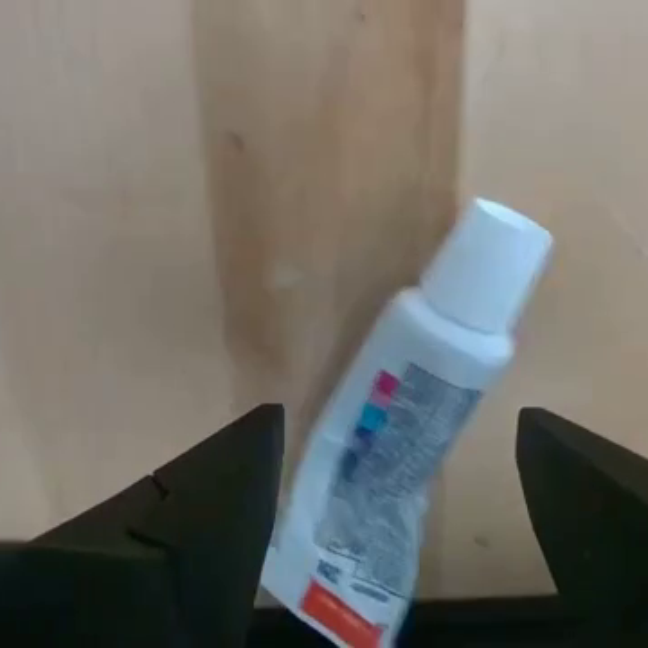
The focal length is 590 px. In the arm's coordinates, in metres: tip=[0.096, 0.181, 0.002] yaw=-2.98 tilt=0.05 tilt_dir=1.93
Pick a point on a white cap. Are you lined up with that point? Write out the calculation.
White cap: at (479, 278)
Where the gripper would land: (412, 429)
Gap right in the picture ≈ 0.009 m
Gap up in the picture ≈ 0.031 m
Picture right, in the arm's axes = (cos(yaw), sin(yaw)) = (cos(-2.98), sin(-2.98)) = (-0.987, -0.161)
Picture up, in the arm's axes = (-sin(yaw), cos(yaw)) = (0.161, -0.987)
Move = gap right × picture right + gap up × picture up = 0.009 × (-0.987, -0.161) + 0.031 × (0.161, -0.987) = (-0.004, -0.032) m
New position = tip + move = (0.096, 0.181) + (-0.004, -0.032) = (0.092, 0.149) m
Distance to move = √((-0.004)² + (-0.032)²) = 0.032 m
Lined up (within 0.02 m)? 0.032 ≥ 0.02, so no
